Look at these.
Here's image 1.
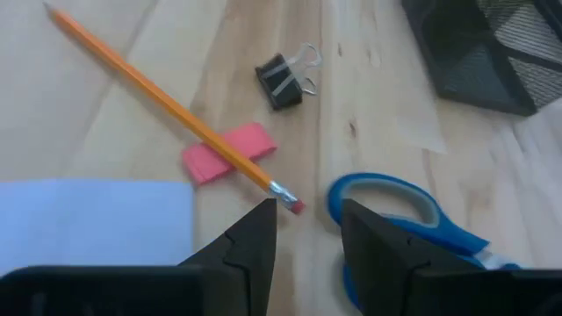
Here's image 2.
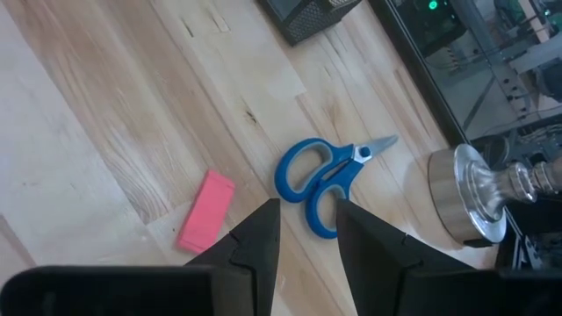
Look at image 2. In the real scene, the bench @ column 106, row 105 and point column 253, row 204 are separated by 0.105 m, point to point.
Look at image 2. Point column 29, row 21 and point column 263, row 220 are 0.166 m apart.
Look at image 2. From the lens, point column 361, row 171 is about 0.273 m away.
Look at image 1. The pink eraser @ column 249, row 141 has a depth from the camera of 0.156 m.
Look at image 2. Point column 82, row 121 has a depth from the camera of 0.146 m.
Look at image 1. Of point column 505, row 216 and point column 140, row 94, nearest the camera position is point column 140, row 94.
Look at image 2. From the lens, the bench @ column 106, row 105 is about 0.156 m away.
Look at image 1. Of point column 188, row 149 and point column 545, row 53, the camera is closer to point column 188, row 149.
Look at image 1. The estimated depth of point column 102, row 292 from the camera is 0.036 m.
